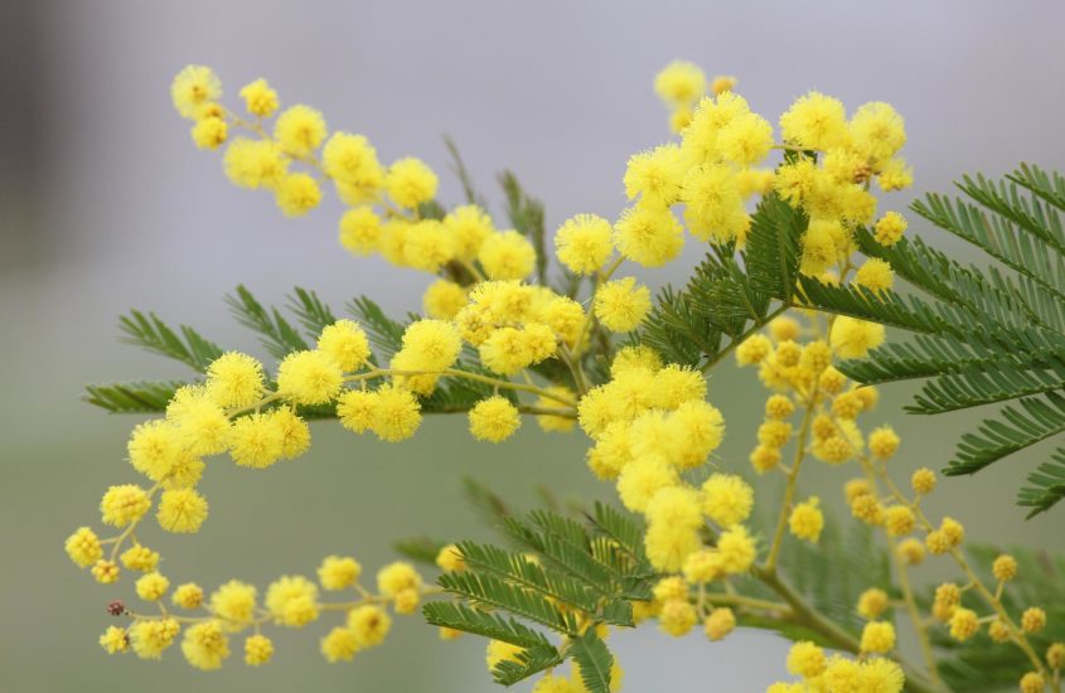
| distance from the flower cluster at (255, 610) to the thin stem at (792, 483) | 7.7 centimetres |
| depth of the surface at (419, 345) | 20.9 centimetres |
| the flower cluster at (255, 610) distance to camera | 24.4 centimetres |
